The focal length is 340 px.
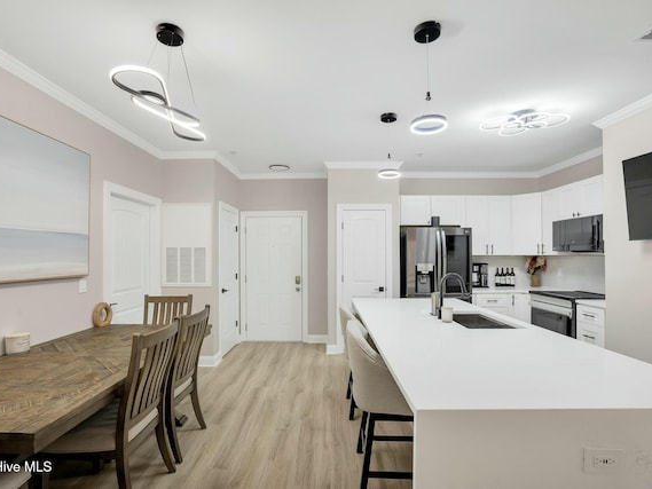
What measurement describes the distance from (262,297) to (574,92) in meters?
4.45

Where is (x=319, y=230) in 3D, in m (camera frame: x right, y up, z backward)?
(-0.11, 0.22, -5.35)

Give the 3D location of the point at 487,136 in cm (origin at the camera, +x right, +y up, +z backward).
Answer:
(174, 116, -373)

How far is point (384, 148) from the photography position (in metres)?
4.07

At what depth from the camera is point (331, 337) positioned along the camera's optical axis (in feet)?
15.4

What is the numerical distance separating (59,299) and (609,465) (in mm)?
3324

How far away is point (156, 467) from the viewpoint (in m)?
2.17

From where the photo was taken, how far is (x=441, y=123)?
226cm

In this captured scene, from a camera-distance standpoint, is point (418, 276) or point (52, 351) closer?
point (52, 351)

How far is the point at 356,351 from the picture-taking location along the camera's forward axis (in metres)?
1.83

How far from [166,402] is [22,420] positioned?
1078 millimetres

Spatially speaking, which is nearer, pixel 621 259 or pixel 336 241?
pixel 621 259

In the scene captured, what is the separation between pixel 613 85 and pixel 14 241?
4331 mm

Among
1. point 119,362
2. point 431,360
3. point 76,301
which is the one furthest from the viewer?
point 76,301

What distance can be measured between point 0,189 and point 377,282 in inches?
152

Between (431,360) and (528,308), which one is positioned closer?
(431,360)

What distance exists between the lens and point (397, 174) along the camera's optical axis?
383 cm

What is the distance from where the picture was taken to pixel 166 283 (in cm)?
409

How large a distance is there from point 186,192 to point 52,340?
7.24 feet

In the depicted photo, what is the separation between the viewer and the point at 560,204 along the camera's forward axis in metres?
4.46

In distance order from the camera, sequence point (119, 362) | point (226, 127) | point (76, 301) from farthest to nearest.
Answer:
1. point (226, 127)
2. point (76, 301)
3. point (119, 362)

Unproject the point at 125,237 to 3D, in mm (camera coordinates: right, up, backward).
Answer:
(-2116, 73, -3503)

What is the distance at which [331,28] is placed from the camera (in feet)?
6.16
